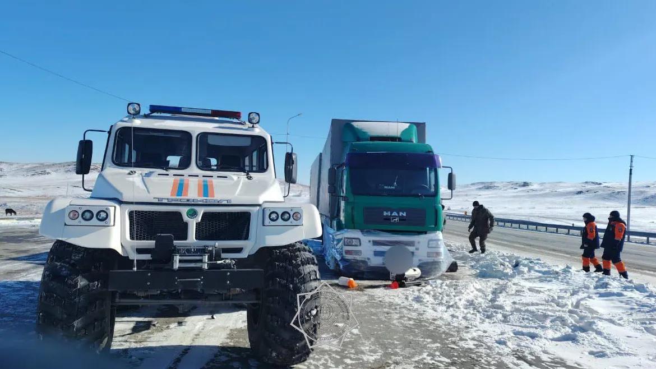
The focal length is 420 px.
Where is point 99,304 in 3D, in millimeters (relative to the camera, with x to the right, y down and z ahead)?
(-2122, 1112, 3941)

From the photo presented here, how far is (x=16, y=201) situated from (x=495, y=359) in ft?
203

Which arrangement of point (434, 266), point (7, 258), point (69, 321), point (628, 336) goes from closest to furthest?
point (69, 321) < point (628, 336) < point (434, 266) < point (7, 258)

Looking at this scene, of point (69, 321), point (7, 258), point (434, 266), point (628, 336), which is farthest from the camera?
point (7, 258)

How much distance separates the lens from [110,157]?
214 inches

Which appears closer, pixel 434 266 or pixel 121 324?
pixel 121 324

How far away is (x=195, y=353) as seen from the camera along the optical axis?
4.77 metres

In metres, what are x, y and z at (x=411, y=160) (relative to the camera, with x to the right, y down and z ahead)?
(1.87, -0.53, 9.52)

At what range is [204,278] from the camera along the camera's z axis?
12.9 feet

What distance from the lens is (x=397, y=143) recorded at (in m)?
9.83

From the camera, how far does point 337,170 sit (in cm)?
1037

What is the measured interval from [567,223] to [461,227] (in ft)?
64.0

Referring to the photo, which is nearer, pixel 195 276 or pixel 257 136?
pixel 195 276

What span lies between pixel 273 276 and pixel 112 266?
159cm

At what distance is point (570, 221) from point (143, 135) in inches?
2169

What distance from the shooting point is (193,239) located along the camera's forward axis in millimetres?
4266

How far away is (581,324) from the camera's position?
577cm

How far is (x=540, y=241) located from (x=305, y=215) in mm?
20805

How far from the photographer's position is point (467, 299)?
24.7 ft

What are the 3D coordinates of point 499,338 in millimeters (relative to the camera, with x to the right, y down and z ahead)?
(2223, 2005, 5508)

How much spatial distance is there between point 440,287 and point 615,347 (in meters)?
3.59

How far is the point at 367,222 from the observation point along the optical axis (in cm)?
911
